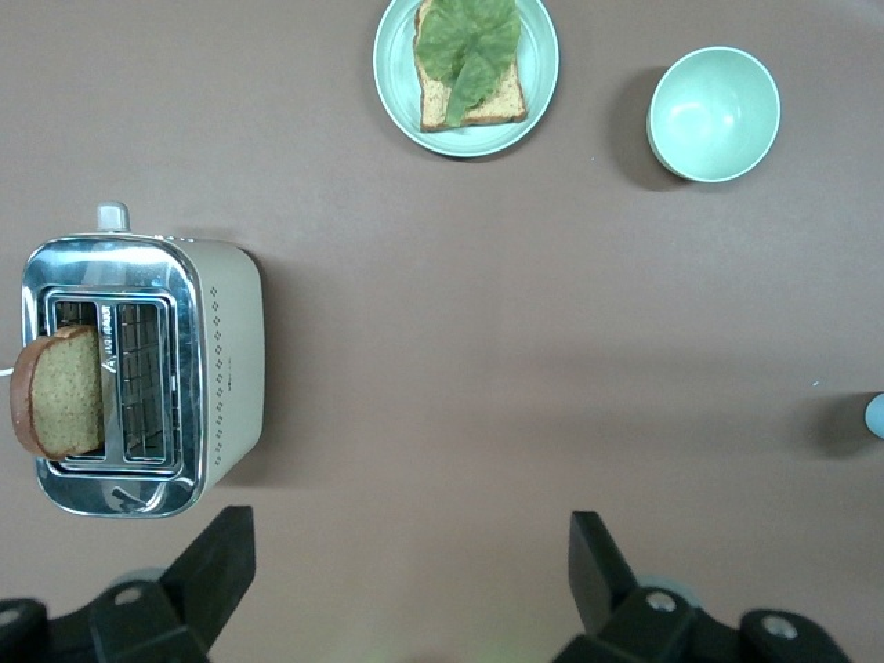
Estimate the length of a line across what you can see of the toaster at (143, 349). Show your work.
True span ≈ 25.1 cm
Edges: (143, 235), (143, 517)
Apparent span = 517 - 235 = 282 px
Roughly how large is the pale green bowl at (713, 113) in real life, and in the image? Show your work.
True span ≈ 13.5 cm
Edges: (714, 47), (714, 181)
Apparent span = 181 - 47 = 134 px
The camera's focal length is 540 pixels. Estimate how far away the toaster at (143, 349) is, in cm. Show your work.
Depth = focal length · true span / apparent span = 540 · 25.1 / 282 = 48.1 cm
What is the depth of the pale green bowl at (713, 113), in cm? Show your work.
Depth = focal length · true span / apparent span = 540 · 13.5 / 134 = 54.4 cm
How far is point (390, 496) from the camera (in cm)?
65.6
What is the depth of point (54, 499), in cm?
47.3
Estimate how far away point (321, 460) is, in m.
0.650
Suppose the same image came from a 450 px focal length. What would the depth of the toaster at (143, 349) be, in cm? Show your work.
Depth = focal length · true span / apparent span = 450 · 25.1 / 282 = 40.1 cm
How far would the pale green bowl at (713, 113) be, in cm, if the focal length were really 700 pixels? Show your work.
Depth = focal length · true span / apparent span = 700 · 13.5 / 134 = 70.5 cm
